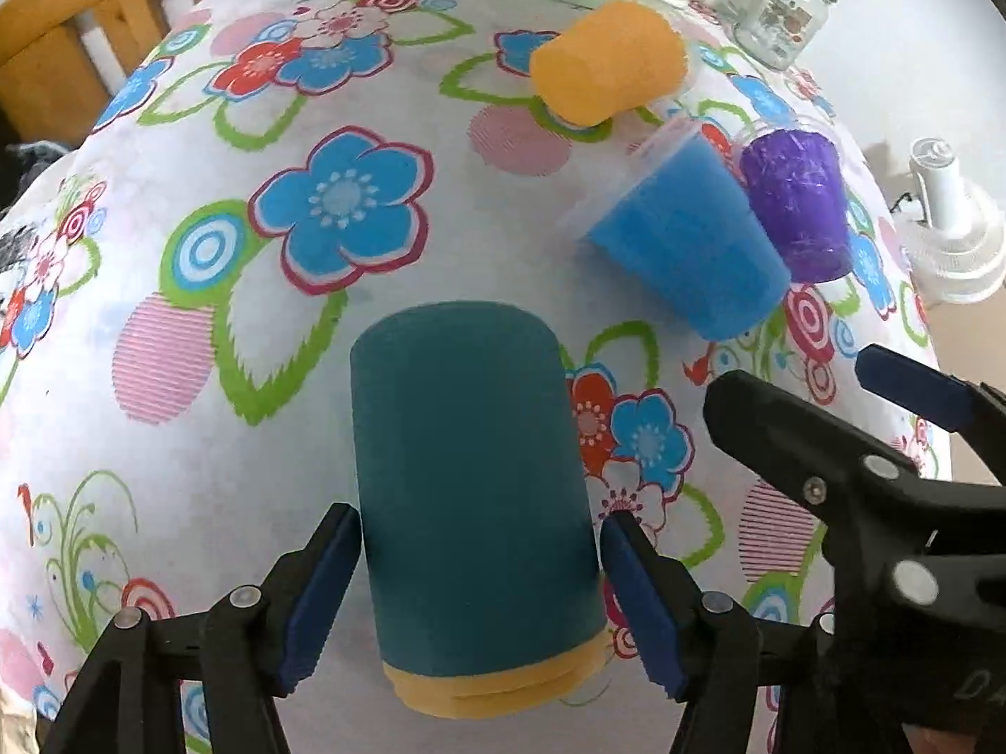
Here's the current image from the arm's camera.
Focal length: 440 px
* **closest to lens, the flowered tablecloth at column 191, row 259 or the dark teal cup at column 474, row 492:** the dark teal cup
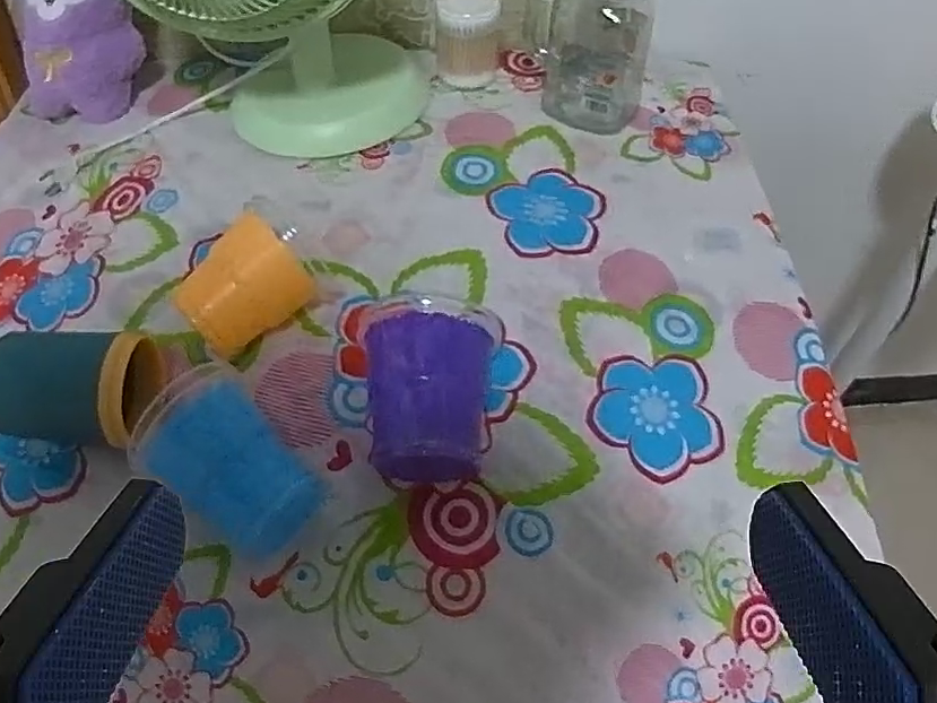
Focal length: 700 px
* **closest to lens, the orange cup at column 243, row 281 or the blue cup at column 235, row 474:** the blue cup
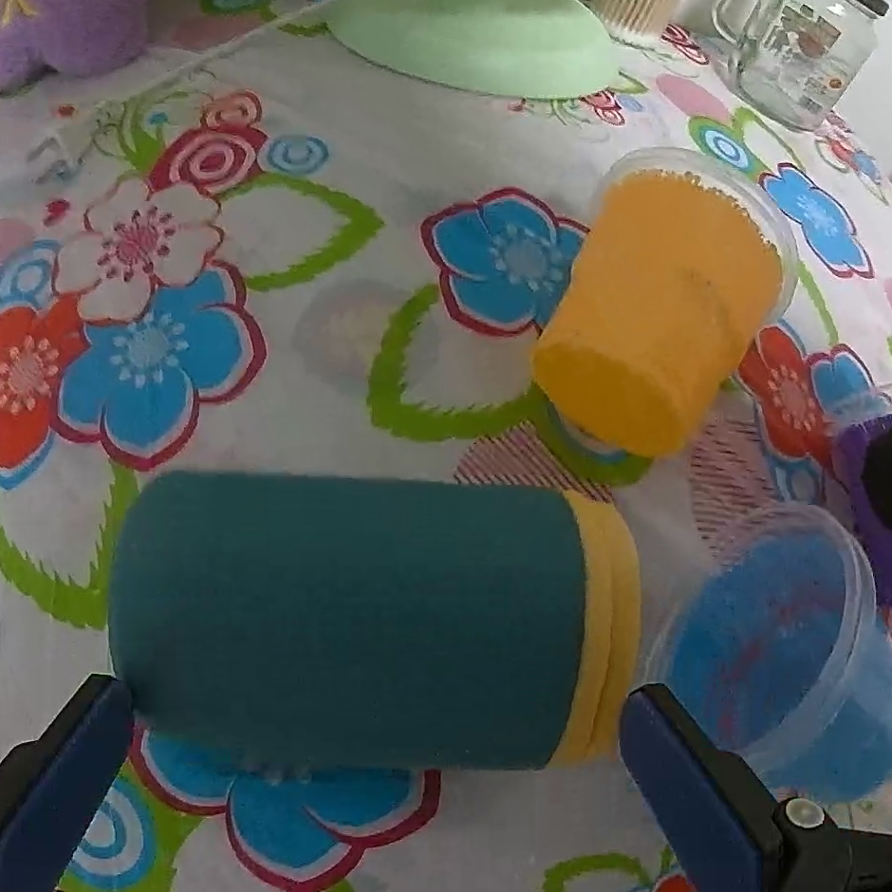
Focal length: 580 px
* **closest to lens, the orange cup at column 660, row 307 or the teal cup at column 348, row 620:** the teal cup
